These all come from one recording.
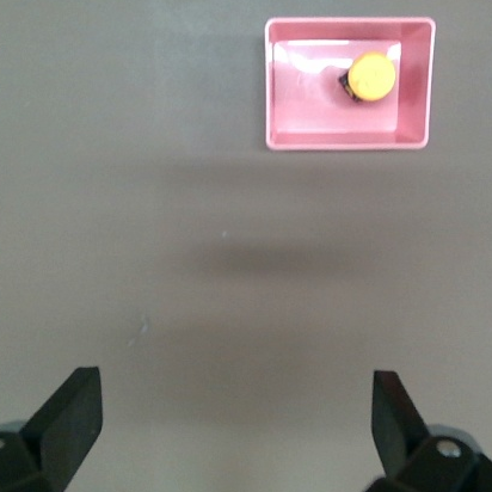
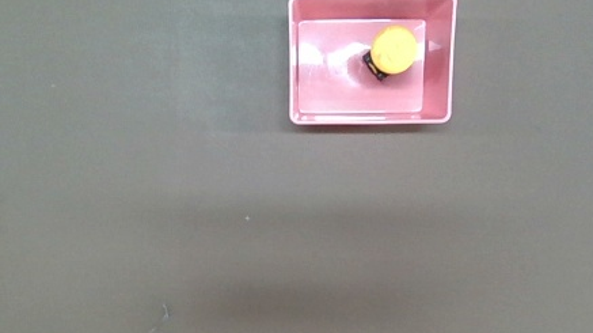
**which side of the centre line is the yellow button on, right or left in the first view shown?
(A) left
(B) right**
(B) right

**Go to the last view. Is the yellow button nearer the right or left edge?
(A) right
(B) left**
(A) right

